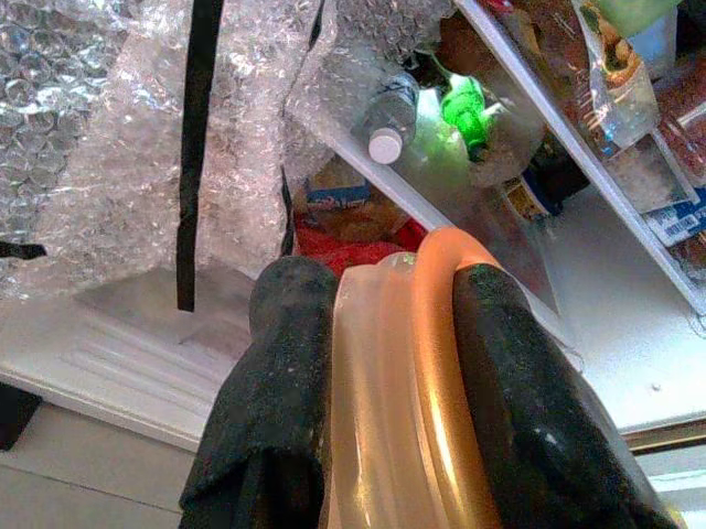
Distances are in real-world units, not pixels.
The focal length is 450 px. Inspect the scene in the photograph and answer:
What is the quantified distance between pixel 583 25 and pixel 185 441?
729mm

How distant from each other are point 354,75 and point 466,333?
28.8 centimetres

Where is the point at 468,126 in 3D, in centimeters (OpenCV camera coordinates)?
(17.0, -21.0, 68.4)

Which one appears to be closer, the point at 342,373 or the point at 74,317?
the point at 342,373

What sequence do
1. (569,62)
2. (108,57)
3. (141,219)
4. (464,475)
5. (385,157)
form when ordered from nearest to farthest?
(464,475)
(108,57)
(141,219)
(569,62)
(385,157)

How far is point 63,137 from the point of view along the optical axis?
0.196 metres

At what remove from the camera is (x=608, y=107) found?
345 mm

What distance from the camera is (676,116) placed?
38.1 cm

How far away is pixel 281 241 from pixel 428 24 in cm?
18.4

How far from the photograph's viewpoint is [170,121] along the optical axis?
0.208 meters

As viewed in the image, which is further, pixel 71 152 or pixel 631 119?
pixel 631 119

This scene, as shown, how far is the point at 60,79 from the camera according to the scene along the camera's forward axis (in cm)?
18.1

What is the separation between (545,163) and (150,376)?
718 millimetres

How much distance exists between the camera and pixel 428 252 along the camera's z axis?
96 millimetres

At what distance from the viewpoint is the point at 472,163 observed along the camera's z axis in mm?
673

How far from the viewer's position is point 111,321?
66.7 cm

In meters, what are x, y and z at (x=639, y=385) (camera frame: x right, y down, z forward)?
(0.350, 0.152, 0.551)
